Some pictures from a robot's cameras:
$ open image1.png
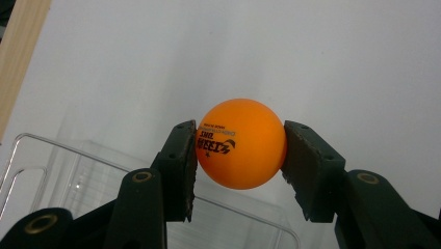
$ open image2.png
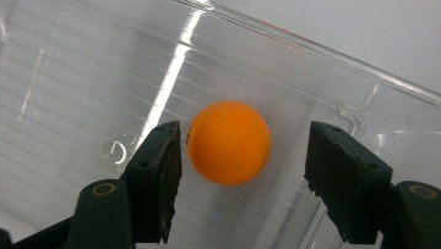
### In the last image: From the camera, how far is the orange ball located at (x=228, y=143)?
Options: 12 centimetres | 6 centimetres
12 centimetres

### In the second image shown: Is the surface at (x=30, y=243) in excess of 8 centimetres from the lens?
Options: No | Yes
No

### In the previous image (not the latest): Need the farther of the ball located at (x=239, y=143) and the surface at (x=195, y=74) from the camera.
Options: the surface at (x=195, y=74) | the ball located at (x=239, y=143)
the surface at (x=195, y=74)

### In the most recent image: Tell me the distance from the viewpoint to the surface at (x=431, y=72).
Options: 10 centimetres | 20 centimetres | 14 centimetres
14 centimetres

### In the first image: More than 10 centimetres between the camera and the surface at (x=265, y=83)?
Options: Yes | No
Yes

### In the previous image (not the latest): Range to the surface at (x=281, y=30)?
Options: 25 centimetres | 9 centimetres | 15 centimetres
25 centimetres

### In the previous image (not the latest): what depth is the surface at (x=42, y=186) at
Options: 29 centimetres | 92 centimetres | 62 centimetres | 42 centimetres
29 centimetres

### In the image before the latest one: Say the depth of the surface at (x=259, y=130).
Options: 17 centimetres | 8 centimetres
8 centimetres

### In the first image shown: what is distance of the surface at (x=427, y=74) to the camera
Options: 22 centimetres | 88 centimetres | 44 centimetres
22 centimetres

